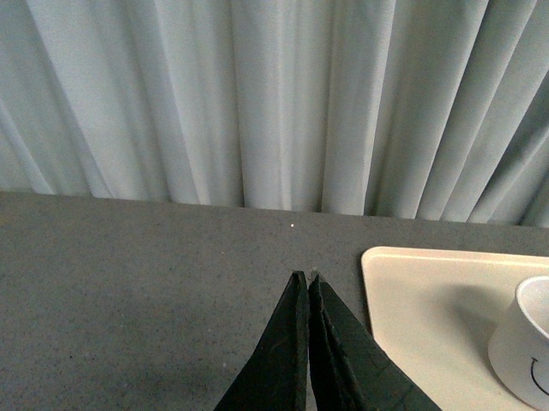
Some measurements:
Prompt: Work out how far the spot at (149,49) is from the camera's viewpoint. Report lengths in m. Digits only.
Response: 0.433

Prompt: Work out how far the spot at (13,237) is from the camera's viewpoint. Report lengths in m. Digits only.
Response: 0.507

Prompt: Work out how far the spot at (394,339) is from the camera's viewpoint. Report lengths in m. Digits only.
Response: 0.360

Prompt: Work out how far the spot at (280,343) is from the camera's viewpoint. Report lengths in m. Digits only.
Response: 0.069

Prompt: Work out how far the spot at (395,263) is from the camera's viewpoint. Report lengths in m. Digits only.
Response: 0.466

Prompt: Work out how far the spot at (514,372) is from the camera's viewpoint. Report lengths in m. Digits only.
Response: 0.299

